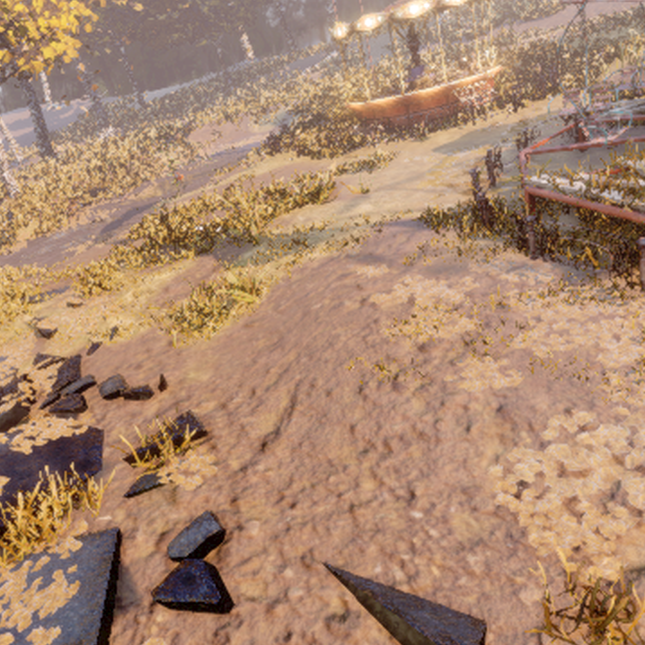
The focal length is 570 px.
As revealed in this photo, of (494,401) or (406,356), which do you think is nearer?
(494,401)

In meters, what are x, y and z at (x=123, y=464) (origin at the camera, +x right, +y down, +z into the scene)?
(-2.64, 1.84, 7.45)

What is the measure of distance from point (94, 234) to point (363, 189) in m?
12.6

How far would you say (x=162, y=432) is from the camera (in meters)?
7.45

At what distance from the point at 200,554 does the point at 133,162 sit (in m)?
36.4

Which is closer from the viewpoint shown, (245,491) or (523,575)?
(523,575)

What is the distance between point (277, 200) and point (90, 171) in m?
26.7

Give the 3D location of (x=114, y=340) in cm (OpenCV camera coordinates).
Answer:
(-427, 34, 1138)

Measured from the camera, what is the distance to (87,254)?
17.9 m

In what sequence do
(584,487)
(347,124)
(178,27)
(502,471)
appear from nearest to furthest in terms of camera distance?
1. (584,487)
2. (502,471)
3. (347,124)
4. (178,27)

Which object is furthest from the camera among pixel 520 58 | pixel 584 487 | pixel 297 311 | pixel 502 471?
pixel 520 58

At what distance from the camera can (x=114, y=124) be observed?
7122 cm

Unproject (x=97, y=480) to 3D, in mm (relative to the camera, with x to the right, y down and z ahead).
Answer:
(-2889, 1999, 7239)

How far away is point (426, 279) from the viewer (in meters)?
9.79

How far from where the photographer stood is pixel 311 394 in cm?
772

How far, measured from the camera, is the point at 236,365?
928 cm

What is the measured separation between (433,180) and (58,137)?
7225 centimetres

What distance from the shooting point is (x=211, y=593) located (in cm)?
515

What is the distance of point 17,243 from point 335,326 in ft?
73.1

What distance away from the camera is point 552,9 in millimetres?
44738

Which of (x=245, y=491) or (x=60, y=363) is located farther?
(x=60, y=363)

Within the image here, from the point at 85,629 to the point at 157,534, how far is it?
1272mm

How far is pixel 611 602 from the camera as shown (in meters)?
4.39
